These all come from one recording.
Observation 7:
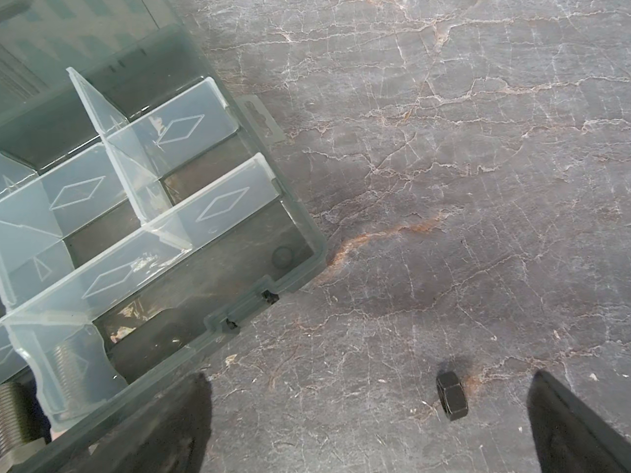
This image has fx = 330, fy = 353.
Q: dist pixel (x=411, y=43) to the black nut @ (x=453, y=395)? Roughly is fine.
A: Roughly 26 cm.
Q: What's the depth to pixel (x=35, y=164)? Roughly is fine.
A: The depth is 28 cm.
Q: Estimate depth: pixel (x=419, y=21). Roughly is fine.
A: 27 cm or so.
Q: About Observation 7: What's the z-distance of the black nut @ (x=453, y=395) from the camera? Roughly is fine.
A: Depth: 18 cm.
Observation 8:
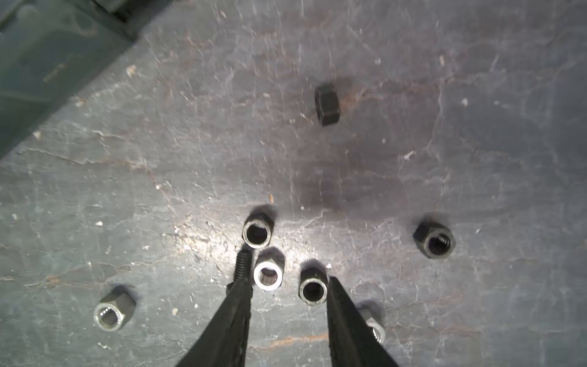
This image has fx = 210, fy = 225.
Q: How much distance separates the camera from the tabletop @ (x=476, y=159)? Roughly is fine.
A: That's 14 cm.
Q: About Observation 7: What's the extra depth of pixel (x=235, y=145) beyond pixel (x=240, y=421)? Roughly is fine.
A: It's 5 cm farther away.
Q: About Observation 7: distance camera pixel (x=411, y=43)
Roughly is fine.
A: 27 cm from the camera.
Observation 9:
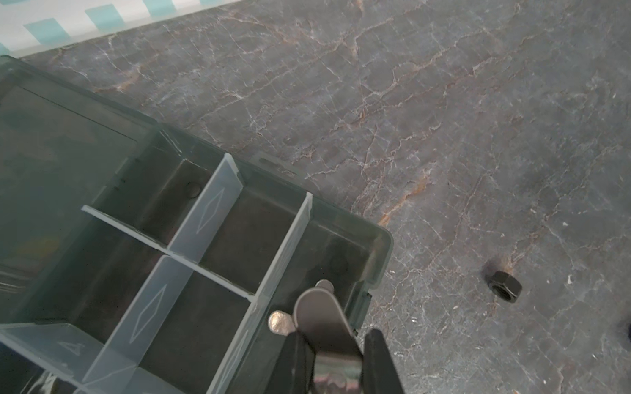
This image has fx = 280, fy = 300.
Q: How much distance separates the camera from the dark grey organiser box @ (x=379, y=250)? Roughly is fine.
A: Around 20 cm.
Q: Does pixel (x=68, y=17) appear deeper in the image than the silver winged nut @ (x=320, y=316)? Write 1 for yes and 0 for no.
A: 1
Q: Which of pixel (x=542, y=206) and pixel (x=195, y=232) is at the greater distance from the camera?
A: pixel (x=542, y=206)
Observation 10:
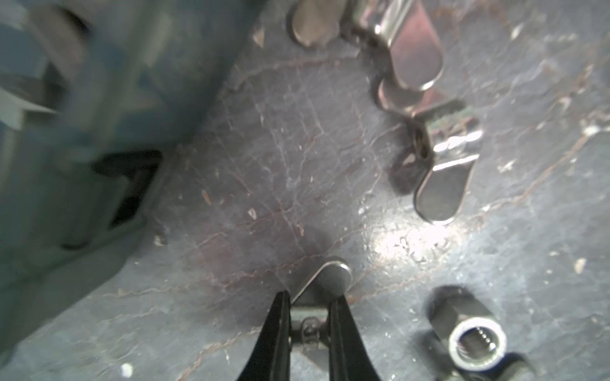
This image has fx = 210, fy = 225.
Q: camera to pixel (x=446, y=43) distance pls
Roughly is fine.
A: 8 cm from the camera.
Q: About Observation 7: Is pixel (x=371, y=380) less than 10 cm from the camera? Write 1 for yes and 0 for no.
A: 0
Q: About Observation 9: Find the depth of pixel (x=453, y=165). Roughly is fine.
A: Estimated at 27 cm.
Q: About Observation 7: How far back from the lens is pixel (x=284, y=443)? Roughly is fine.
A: Its depth is about 21 cm.
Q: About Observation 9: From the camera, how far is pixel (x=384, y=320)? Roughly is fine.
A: About 22 cm from the camera.
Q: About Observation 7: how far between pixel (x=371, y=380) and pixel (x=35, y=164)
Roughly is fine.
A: Straight line: 29 cm.
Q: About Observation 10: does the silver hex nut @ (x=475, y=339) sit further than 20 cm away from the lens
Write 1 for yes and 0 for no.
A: 0
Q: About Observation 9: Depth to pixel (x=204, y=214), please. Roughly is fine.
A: Its depth is about 21 cm.
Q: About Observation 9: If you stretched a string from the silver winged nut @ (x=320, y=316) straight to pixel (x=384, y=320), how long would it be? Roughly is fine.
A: Close to 15 cm.
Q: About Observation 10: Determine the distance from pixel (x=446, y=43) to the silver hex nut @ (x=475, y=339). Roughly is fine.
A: I'd say 11 cm.
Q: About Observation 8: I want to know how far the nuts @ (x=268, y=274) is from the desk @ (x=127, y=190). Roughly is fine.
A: It comes to 12 cm.
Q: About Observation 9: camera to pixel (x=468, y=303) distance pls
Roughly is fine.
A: The camera is 23 cm from pixel (x=468, y=303).
